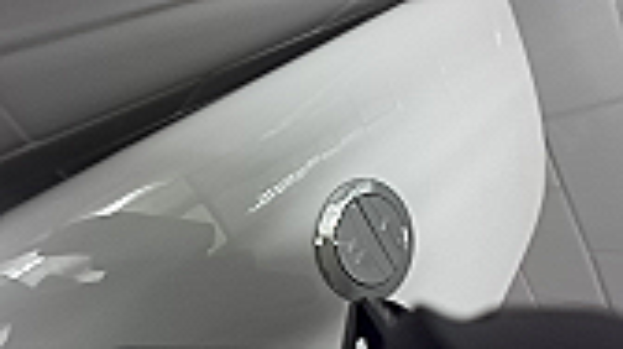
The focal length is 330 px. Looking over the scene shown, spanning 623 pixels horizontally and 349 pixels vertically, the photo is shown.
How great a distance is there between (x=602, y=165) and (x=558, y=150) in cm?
3.8

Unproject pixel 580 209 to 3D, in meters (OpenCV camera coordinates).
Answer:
(0.288, 0.028, 0.347)

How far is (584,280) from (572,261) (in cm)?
2.6

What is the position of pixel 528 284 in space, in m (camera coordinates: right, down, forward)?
(0.294, 0.133, 0.437)

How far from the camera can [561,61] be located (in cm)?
30.2

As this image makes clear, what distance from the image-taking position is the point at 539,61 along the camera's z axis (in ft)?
1.027

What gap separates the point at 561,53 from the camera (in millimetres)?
300

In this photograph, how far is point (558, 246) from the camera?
384mm

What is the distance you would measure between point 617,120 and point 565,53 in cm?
7.4

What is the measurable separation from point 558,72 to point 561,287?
0.865 ft

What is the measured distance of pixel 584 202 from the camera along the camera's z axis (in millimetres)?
341

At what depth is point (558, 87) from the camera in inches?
12.31

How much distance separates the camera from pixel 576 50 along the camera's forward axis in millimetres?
291

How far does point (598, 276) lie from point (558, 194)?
0.346 feet

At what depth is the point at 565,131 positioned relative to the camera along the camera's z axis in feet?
1.062

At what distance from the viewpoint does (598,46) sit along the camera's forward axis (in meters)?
0.281

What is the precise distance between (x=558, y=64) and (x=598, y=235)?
0.185m

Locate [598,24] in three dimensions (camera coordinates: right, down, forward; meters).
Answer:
(0.245, -0.133, 0.275)
